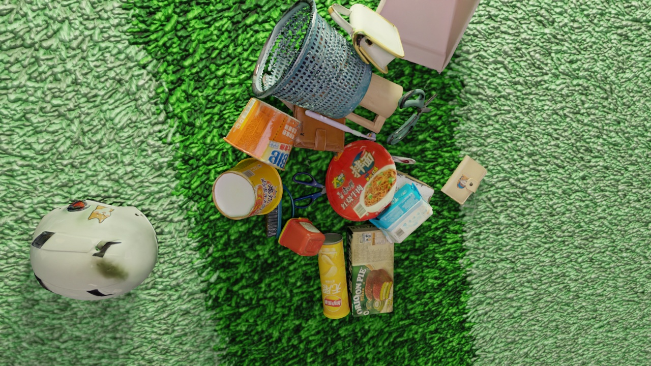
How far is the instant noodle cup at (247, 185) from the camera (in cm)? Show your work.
Edge pixels: (211, 189), (283, 189)
True span ≈ 16.0 cm
Span in pixels = 283 - 211 = 72 px
Focal length ≈ 470 px
Distance = focal length · true span / span in pixels = 470 · 16.0 / 72 = 104.4 cm
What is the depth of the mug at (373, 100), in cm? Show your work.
Edge pixels: (390, 81), (362, 126)
True span ≈ 12.5 cm
Span in pixels = √((390 - 362)² + (126 - 81)²) = 53 px
Distance = focal length · true span / span in pixels = 470 · 12.5 / 53 = 110.8 cm
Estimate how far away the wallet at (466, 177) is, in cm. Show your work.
Edge pixels: (477, 162), (452, 198)
True span ≈ 11.8 cm
Span in pixels = √((477 - 452)² + (198 - 162)²) = 44 px
Distance = focal length · true span / span in pixels = 470 · 11.8 / 44 = 126.0 cm
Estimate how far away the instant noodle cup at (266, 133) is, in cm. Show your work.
Edge pixels: (236, 119), (291, 149)
True span ≈ 13.5 cm
Span in pixels = √((291 - 236)² + (149 - 119)²) = 63 px
Distance = focal length · true span / span in pixels = 470 · 13.5 / 63 = 100.7 cm
